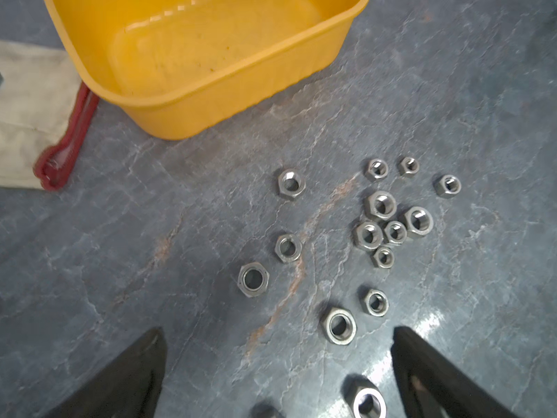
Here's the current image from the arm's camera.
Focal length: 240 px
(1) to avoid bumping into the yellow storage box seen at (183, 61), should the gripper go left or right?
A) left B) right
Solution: B
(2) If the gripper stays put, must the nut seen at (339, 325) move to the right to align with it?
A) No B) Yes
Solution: A
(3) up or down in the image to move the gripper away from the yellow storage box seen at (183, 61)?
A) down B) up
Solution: A
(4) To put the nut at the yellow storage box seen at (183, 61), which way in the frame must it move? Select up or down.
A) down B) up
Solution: B
